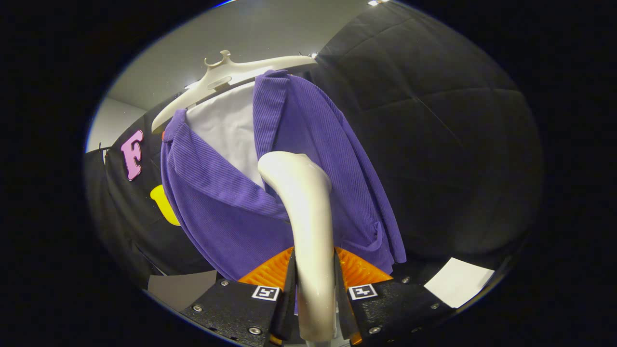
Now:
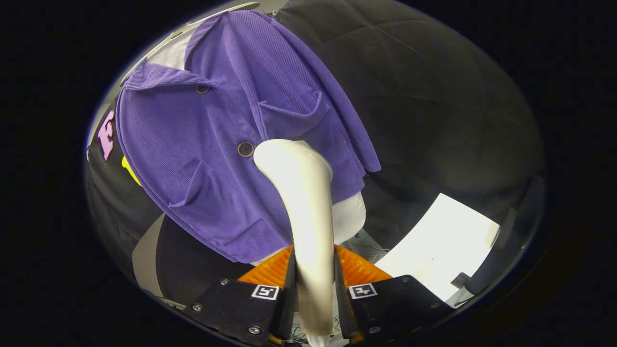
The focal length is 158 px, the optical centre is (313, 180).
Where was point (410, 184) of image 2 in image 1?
[427, 251]
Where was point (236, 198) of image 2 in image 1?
hidden
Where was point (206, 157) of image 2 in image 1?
hidden
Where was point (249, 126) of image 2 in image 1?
hidden
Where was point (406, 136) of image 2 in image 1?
[428, 214]
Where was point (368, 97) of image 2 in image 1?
[399, 178]
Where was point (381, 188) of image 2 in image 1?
hidden
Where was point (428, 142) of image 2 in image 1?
[446, 219]
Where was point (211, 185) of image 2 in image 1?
hidden
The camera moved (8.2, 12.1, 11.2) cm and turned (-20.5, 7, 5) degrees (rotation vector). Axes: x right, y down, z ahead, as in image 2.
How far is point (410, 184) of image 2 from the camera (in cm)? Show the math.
Same point in image 1: (427, 251)
Lens distortion: too large to triangulate
Depth by eye ≈ 67.9 cm
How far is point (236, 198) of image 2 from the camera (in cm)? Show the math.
Same point in image 1: hidden, so can't triangulate
Depth by eye ≈ 20.8 cm
